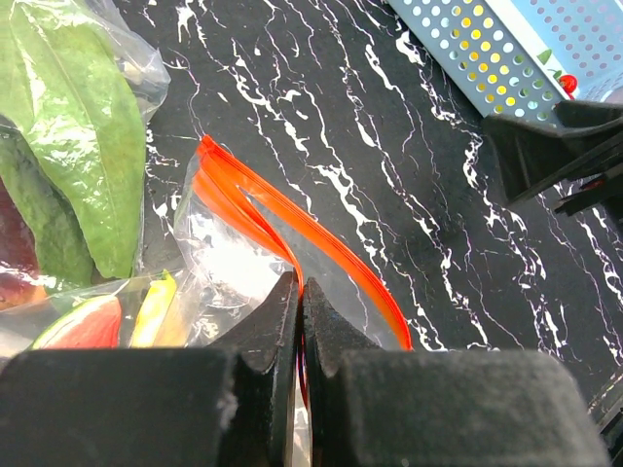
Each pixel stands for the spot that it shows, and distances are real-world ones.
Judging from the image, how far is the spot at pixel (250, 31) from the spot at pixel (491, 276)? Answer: 32.1 cm.
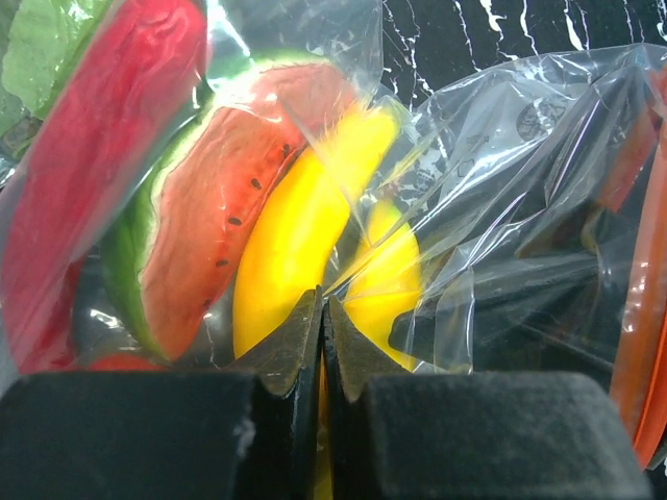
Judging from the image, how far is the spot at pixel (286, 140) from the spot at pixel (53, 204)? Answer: 8.5 cm.
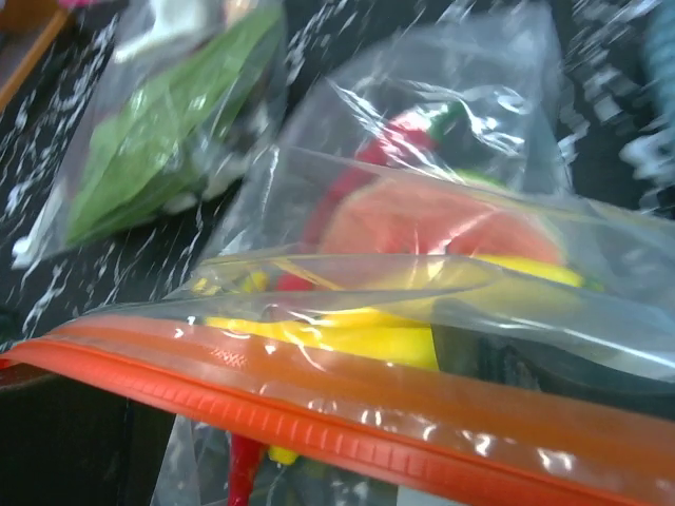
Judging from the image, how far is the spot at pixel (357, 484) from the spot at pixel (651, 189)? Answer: 25.5 cm.
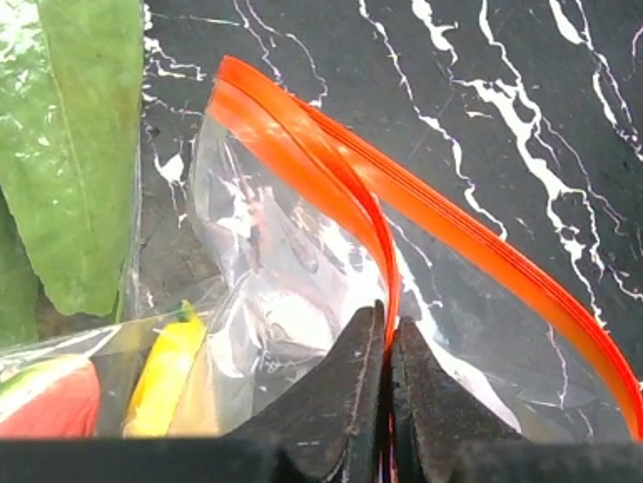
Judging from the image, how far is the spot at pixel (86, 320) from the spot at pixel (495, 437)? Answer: 15.2 cm.
